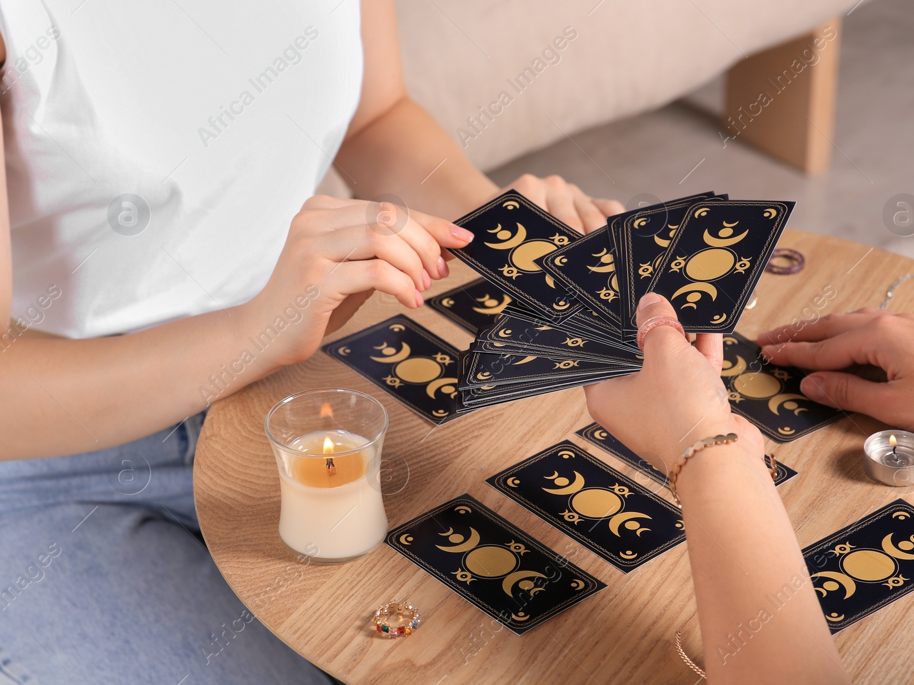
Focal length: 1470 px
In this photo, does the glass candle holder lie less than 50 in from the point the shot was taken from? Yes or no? Yes
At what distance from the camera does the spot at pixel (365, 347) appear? About 34 in
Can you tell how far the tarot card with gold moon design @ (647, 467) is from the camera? About 30 in
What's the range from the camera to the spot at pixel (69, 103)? About 32 in
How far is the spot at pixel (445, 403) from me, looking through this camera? About 32 in
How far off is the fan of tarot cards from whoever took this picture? About 31 in
